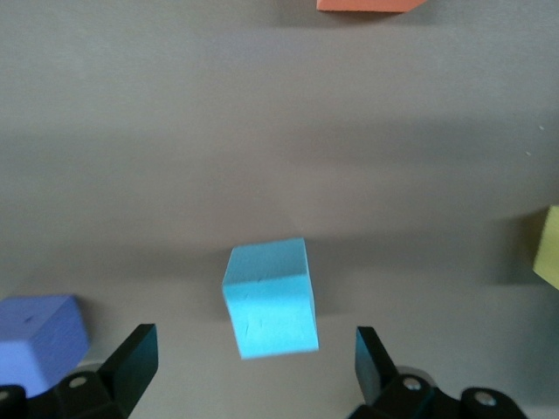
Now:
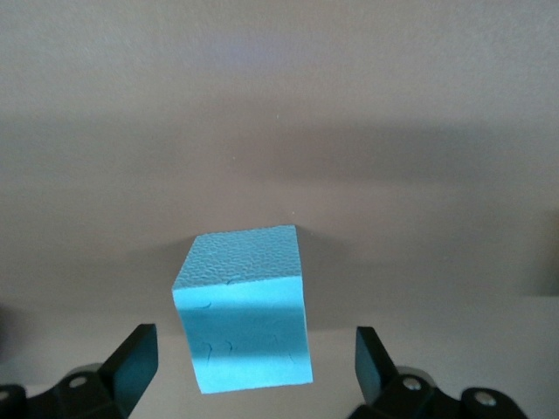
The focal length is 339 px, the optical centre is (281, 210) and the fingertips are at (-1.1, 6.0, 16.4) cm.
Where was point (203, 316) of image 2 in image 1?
[243, 304]
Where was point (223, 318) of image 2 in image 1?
[255, 305]
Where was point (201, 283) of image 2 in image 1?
[240, 280]
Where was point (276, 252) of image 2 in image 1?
[290, 258]
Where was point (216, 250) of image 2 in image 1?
[248, 258]
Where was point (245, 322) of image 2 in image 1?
[270, 308]
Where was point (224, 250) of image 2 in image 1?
[254, 257]
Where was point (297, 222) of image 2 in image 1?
[305, 235]
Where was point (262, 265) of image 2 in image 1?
[280, 268]
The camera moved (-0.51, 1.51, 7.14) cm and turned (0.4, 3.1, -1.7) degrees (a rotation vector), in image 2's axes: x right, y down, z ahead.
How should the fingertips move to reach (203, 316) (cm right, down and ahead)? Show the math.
Same point in image 1: (243, 304)
Lens distortion: small
Without the rotation = (243, 304) rotated by (-0.4, -3.1, 1.7) degrees = (221, 306)
Shift in x = 221 − 203 = 18 px
Pixels from centre = 221 − 281 = -60 px
Depth = (focal length × move right − pixels from centre × move ahead) ÷ shift = (339 × (-0.51) − (-60) × 7.14) ÷ 18 = (-172.89 − (-428.4)) ÷ 18 = 255.51 ÷ 18 = 14.2 cm
Right of the camera = (x − centre x) × depth ÷ focal length = (203 − 281) × 14.2 ÷ 339 = -3.3 cm
Down from the camera = (y − centre y) × depth ÷ focal length = (316 − 210) × 14.2 ÷ 339 = 4.4 cm
Offset = (right, down, depth) − fingertips = (-3.3, 4.4, 14.2) − (-1.1, 6.0, 16.4) = (-2.2, -1.6, -2.2) cm
Would closing now pinch that exact spot? maybe
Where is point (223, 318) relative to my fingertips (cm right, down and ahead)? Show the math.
Same point in image 1: (255, 305)
Lens distortion: small
Without the rotation = (255, 305) rotated by (-0.4, -3.1, 1.7) degrees = (234, 307)
Shift in x = 234 − 223 = 11 px
Pixels from centre = 234 − 281 = -47 px
Depth = (focal length × move right − pixels from centre × move ahead) ÷ shift = (339 × (-0.51) − (-47) × 7.14) ÷ 11 = (-172.89 − (-335.58)) ÷ 11 = 162.69 ÷ 11 = 14.8 cm
Right of the camera = (x − centre x) × depth ÷ focal length = (223 − 281) × 14.8 ÷ 339 = -2.5 cm
Down from the camera = (y − centre y) × depth ÷ focal length = (318 − 210) × 14.8 ÷ 339 = 4.7 cm
Offset = (right, down, depth) − fingertips = (-2.5, 4.7, 14.8) − (-1.1, 6.0, 16.4) = (-1.4, -1.3, -1.6) cm
Would closing now pinch that exact spot? maybe
